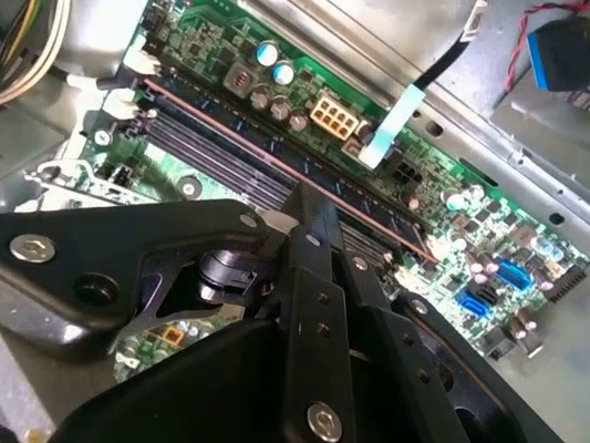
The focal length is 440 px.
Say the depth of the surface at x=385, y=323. It's roughly 0.094 m from the lens.
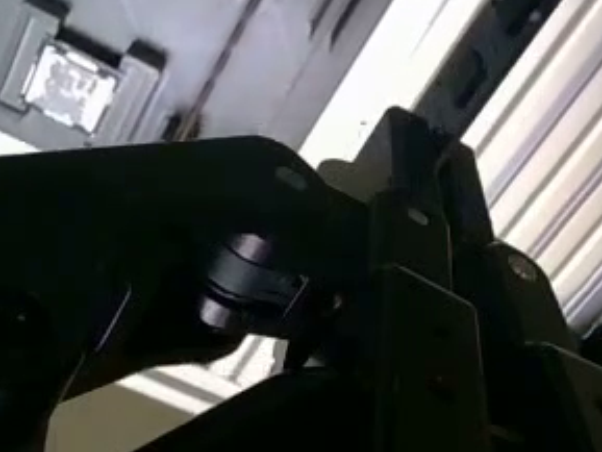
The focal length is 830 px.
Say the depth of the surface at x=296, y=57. It's roughly 0.376 m from the lens.
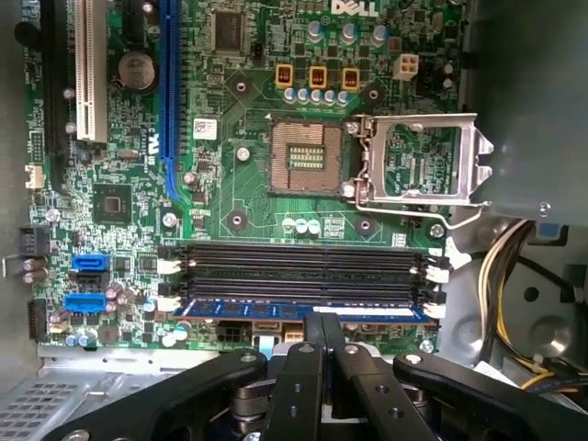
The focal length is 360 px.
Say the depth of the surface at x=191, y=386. It's roughly 0.095 m from the lens.
